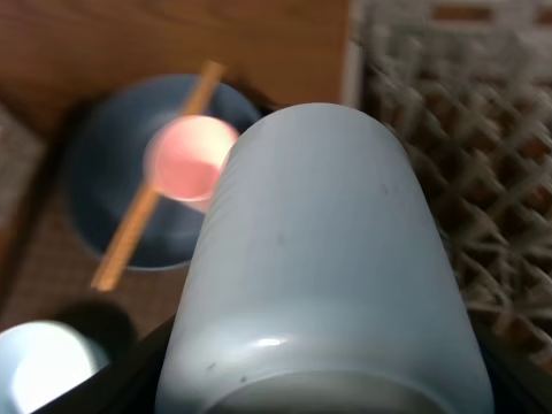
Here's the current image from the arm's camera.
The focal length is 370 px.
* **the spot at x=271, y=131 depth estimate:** 10.7cm
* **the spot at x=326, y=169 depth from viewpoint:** 8.7cm
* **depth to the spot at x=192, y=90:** 39.4cm
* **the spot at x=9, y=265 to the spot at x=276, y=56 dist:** 36.5cm
